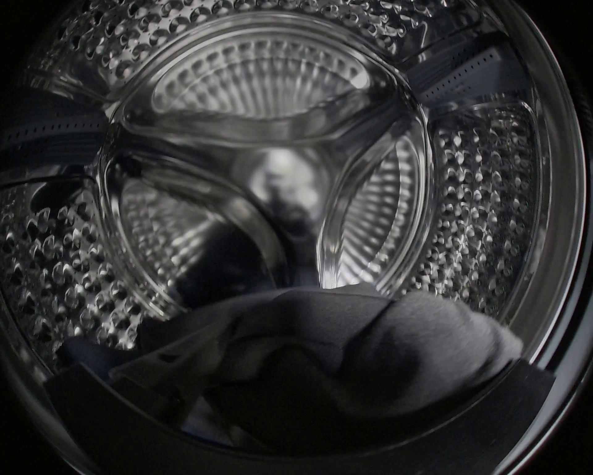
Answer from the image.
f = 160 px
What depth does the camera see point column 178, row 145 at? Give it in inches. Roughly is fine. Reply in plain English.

Point column 178, row 145 appears at a camera distance of 5 inches.

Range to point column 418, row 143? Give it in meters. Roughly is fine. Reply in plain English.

From where the picture was taken, point column 418, row 143 is about 0.20 meters away.

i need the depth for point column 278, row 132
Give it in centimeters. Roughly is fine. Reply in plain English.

Point column 278, row 132 sits 13 centimeters from the camera.

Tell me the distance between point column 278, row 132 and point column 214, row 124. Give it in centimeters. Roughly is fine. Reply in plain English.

distance from point column 278, row 132 to point column 214, row 124 is roughly 7 centimeters

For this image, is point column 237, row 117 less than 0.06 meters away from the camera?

no

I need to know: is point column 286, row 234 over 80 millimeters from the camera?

yes

